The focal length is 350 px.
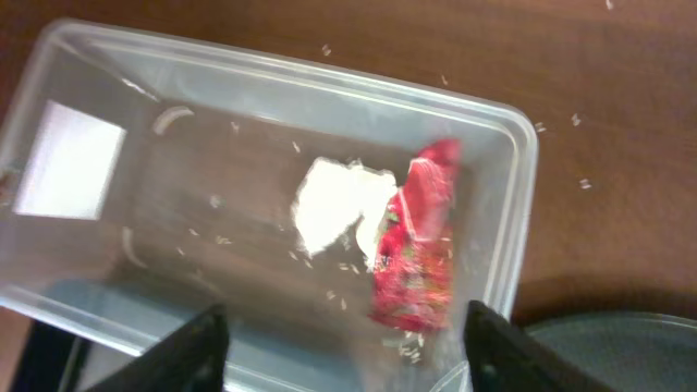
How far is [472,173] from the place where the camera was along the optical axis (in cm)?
28.4

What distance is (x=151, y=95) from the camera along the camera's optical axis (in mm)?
322

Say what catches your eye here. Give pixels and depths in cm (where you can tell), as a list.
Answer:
- small red wrapper (419, 256): 28.4 cm
- white sticker (71, 172): 26.5 cm
- clear plastic rectangular tub (521, 207)

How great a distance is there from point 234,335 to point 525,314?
0.238 metres

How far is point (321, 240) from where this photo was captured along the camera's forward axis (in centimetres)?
30.2

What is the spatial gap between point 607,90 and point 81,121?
1.356ft

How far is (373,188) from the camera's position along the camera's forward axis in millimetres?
293

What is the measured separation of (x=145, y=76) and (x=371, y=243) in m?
0.239

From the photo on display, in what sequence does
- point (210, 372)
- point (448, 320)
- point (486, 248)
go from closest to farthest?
point (210, 372)
point (486, 248)
point (448, 320)

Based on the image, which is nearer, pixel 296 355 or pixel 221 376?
pixel 221 376

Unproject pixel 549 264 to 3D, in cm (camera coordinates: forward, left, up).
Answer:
(27.2, -15.5, -5.2)

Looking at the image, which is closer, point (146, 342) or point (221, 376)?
point (221, 376)

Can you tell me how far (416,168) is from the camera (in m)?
0.288

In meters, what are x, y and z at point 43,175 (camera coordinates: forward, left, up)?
(0.248, 0.217, 0.015)

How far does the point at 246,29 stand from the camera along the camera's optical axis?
1.125 feet

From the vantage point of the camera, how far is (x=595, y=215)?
27.2cm

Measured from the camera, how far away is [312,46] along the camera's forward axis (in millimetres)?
329

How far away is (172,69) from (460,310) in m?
0.296
